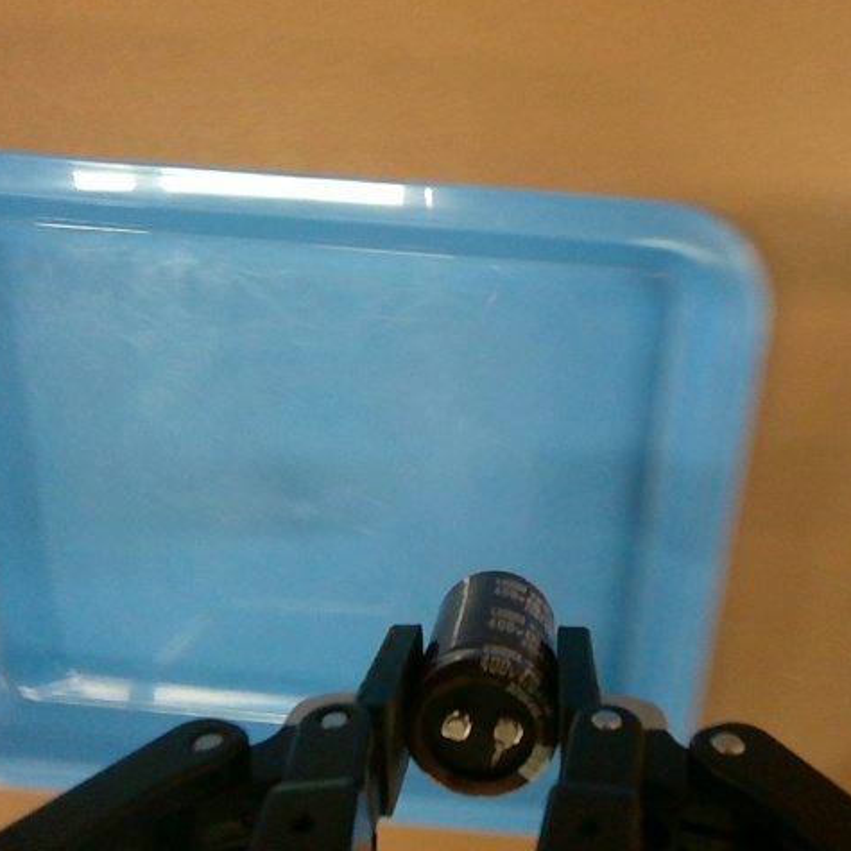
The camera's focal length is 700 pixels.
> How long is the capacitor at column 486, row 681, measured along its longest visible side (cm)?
4.9
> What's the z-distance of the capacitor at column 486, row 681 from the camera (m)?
0.132
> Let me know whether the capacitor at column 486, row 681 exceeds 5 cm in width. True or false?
false
